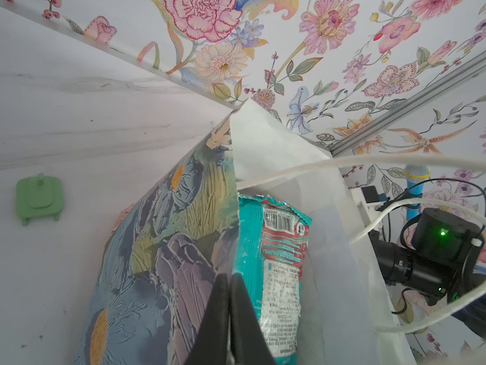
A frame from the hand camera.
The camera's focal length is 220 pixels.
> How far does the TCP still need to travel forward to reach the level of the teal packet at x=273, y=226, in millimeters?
88 millimeters
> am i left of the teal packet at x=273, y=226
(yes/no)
yes
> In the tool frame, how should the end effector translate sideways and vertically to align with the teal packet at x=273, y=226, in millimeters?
right: 40 millimeters, down: 47 millimeters
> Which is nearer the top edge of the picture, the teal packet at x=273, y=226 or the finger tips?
the teal packet at x=273, y=226
